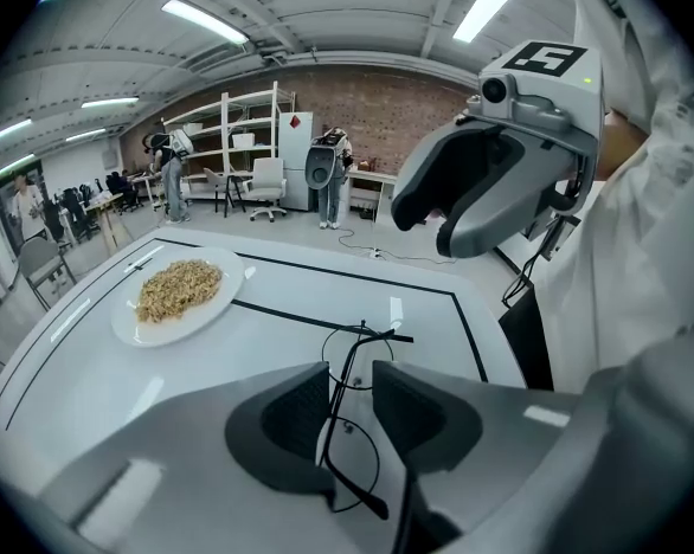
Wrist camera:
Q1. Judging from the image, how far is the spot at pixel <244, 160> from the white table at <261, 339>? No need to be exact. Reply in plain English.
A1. The distance is about 3.8 m.

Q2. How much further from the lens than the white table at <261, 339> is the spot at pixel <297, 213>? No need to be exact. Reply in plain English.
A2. Depth difference is 2.7 m.

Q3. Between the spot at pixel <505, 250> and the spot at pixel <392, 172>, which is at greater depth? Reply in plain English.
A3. The spot at pixel <392, 172> is further.

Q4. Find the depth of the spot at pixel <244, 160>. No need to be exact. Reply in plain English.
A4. Roughly 2.6 m.

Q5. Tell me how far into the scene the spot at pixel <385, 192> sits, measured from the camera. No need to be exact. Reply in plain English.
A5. Around 2.6 m.

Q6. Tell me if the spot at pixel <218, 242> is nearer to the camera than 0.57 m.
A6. yes

